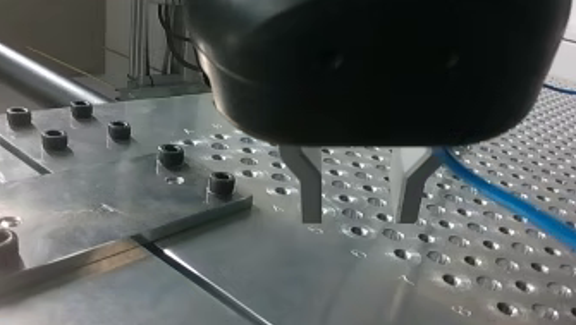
**Need depth of pixel (7, 19) from the camera.
(a) 4.793 m (b) 10.287 m (c) 2.233 m (d) 22.079 m**
c

**Which one is farther, camera-wise: pixel (207, 165) or pixel (172, 40)?
(a) pixel (207, 165) (b) pixel (172, 40)**
b

**camera to pixel (537, 122) distance pls
(a) 0.433 m (b) 0.768 m**
a

**What depth would a depth sensor at the camera report for pixel (183, 286)?
(a) 0.258 m (b) 0.090 m (c) 0.153 m**
c

**Checking: how far is pixel (351, 245) from my camera right now?
(a) 0.395 m (b) 0.816 m (c) 0.191 m (d) 1.688 m**
c

**Tell me the distance from the viewpoint to pixel (69, 112).
(a) 0.475 m (b) 0.265 m (c) 0.851 m (d) 0.148 m**
b

**Tell me how far it is between pixel (172, 40) and pixel (183, 286).
(a) 0.510 m (b) 2.043 m (c) 1.021 m**
b

